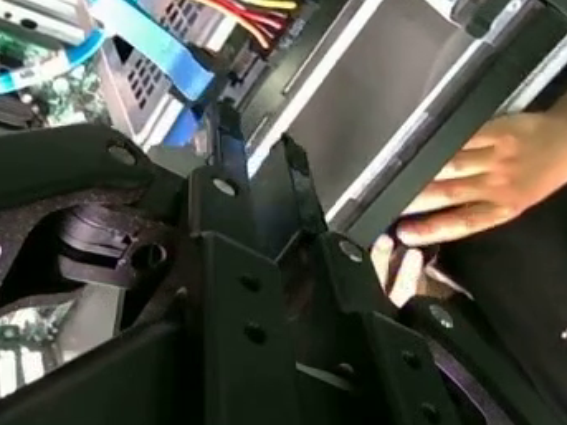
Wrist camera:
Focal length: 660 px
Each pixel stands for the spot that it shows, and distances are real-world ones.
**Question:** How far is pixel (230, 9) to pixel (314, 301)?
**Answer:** 11.5 cm.

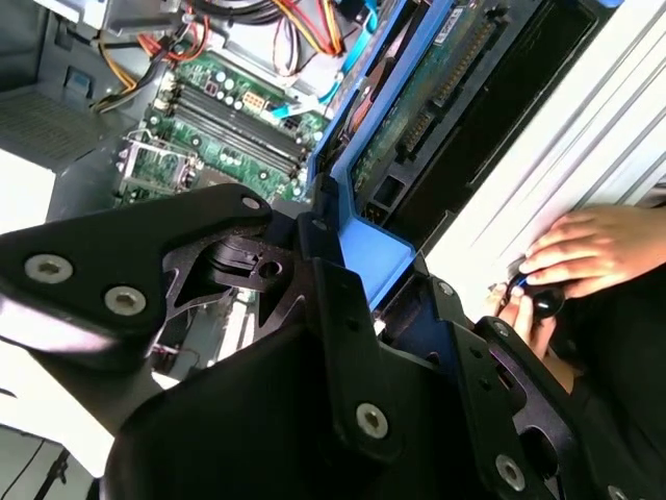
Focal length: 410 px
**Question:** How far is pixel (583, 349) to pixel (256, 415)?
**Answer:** 74.9 cm.

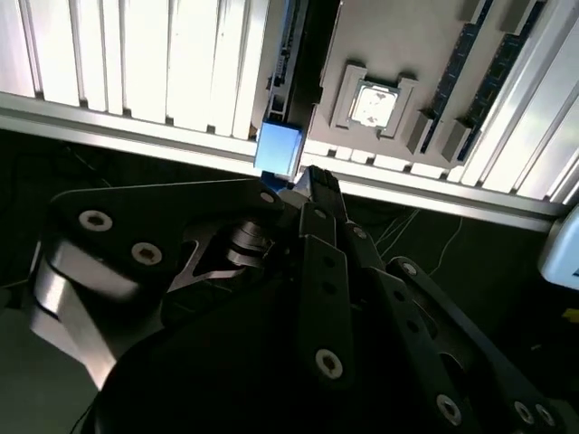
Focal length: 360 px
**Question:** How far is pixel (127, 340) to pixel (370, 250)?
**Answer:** 8.0 cm.

